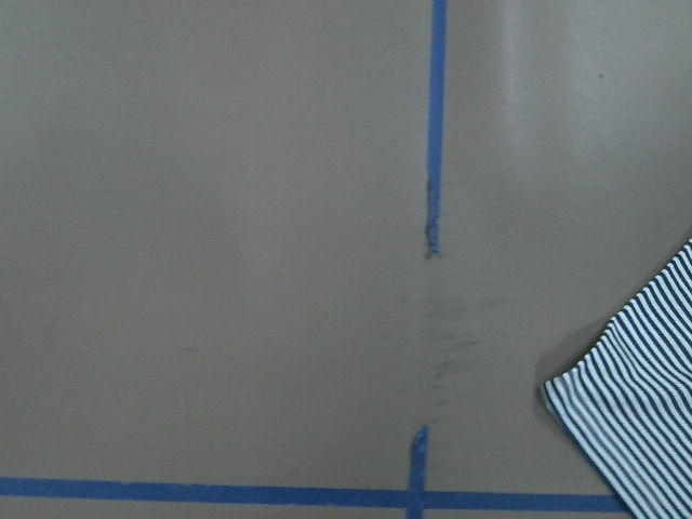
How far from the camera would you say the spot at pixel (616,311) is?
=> 33.2 cm or so.
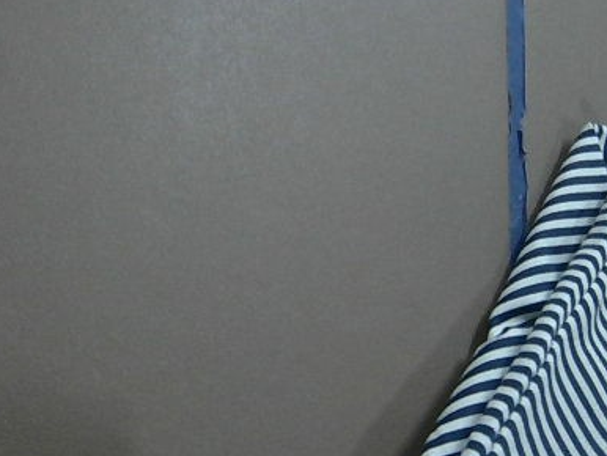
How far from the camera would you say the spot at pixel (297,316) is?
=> 21.5 cm or so.
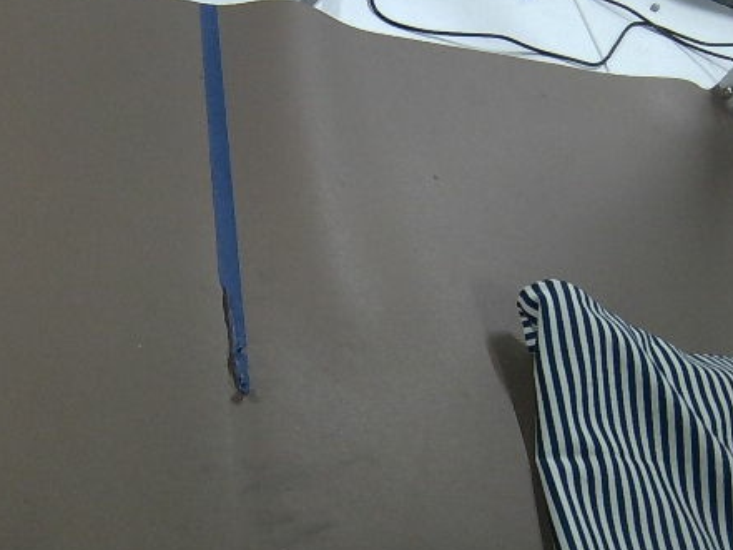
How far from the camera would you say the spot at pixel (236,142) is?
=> 39.8 cm or so.
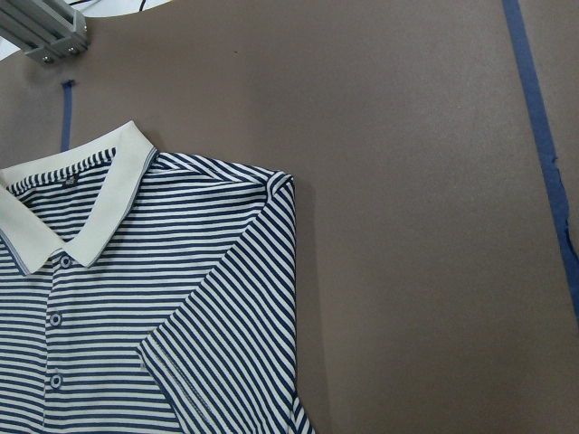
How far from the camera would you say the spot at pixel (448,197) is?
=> 28.3 cm or so.
